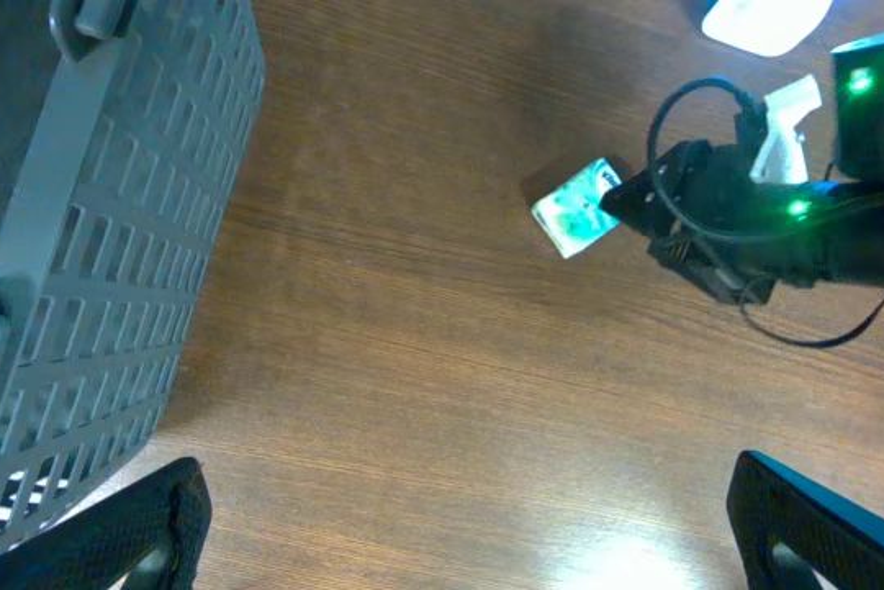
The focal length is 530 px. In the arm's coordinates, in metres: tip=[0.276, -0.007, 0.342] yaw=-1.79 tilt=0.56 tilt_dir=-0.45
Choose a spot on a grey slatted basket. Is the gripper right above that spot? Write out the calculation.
Grey slatted basket: pixel (66, 366)
Going straight down, the gripper lands at: (413, 372)
Error right in the picture ≈ -0.162 m
Error up in the picture ≈ 0.013 m
Picture right, in the arm's axes = (cos(yaw), sin(yaw)) = (cos(-1.79), sin(-1.79)) = (-0.217, -0.976)
Picture up, in the arm's axes = (-sin(yaw), cos(yaw)) = (0.976, -0.217)
Move = error right * picture right + error up * picture up = -0.162 * (-0.217, -0.976) + 0.013 * (0.976, -0.217) = (0.048, 0.155) m
New position = tip + move = (0.276, -0.007) + (0.048, 0.155) = (0.324, 0.148) m
Length of the move = sqrt(0.048^2 + 0.155^2) = 0.162 m
Lined up (within 0.02 m)? 0.162 >= 0.02, so no
